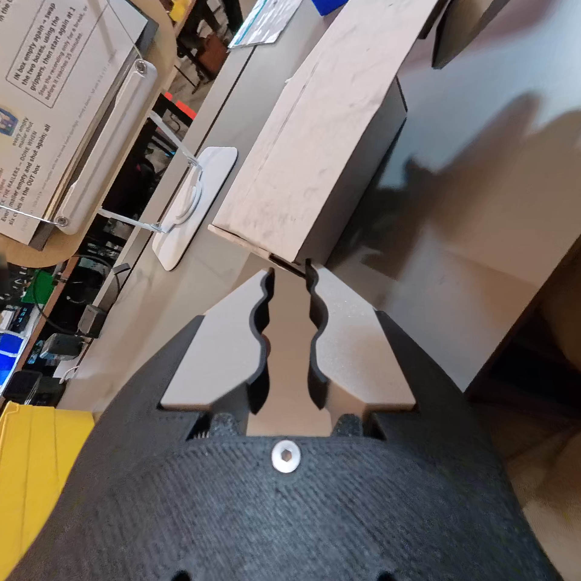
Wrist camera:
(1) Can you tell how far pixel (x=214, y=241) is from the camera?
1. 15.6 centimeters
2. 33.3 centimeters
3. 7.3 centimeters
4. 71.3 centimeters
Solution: 2.
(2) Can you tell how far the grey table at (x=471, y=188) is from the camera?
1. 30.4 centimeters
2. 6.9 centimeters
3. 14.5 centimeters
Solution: 3.
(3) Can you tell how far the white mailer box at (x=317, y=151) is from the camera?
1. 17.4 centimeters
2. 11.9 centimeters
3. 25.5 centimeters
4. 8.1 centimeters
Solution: 2.
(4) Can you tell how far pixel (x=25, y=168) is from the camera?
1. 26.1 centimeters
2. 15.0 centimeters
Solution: 1.
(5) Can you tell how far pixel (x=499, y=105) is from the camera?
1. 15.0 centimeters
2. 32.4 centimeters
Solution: 1.
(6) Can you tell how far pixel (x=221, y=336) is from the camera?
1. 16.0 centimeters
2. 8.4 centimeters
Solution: 2.
